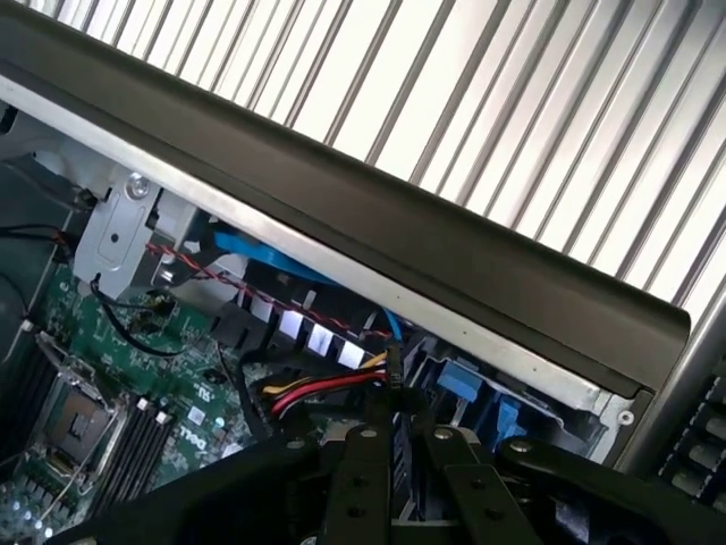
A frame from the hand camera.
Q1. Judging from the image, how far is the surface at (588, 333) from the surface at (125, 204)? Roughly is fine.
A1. Approximately 278 millimeters.

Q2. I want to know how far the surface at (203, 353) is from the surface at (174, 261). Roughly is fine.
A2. Around 176 millimeters, point to point.

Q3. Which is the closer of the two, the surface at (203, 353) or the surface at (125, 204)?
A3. Going with the surface at (125, 204).

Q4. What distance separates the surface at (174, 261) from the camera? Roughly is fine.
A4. I'd estimate 211 millimeters.

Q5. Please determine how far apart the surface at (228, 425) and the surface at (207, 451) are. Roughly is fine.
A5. Around 30 millimeters.

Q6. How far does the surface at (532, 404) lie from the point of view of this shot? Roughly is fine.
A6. About 174 millimeters.

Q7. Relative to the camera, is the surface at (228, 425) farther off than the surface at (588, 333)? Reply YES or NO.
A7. YES

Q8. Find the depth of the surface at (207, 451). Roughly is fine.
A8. The surface at (207, 451) sits about 363 millimeters away.

